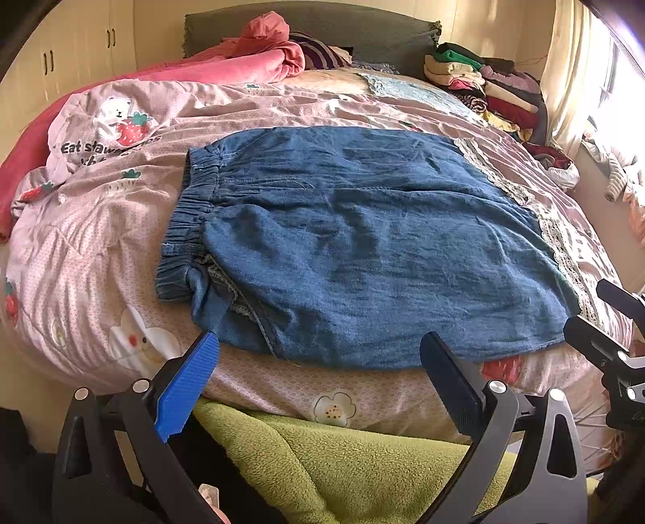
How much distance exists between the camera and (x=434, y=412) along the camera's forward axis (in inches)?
5.87

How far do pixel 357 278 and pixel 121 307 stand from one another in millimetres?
198

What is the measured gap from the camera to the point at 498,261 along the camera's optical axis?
20.0 cm

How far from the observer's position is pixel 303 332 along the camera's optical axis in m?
0.152

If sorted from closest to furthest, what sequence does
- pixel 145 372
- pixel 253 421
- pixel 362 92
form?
1. pixel 253 421
2. pixel 145 372
3. pixel 362 92

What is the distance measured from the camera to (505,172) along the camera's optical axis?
36.4cm

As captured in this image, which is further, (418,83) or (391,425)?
(418,83)

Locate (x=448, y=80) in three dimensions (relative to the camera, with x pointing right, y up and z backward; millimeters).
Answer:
(886, 1275, -1180)

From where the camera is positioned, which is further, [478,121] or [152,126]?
[478,121]

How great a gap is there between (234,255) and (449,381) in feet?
0.487

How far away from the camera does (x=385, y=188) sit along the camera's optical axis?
248 millimetres

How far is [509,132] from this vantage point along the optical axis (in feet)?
3.941

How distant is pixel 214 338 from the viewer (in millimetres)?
103

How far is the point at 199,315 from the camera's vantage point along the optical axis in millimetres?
150

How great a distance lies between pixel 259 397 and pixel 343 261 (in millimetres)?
117

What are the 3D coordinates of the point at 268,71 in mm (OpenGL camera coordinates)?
(-188, 706, -684)

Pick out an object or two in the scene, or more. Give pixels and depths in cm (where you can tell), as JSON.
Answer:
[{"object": "pink blanket", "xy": [242, 61], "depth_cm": 60.6}, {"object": "green fleece cover", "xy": [363, 464], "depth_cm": 10.0}, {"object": "pink strawberry quilt", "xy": [81, 250]}]

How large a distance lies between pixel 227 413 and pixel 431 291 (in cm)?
17.1
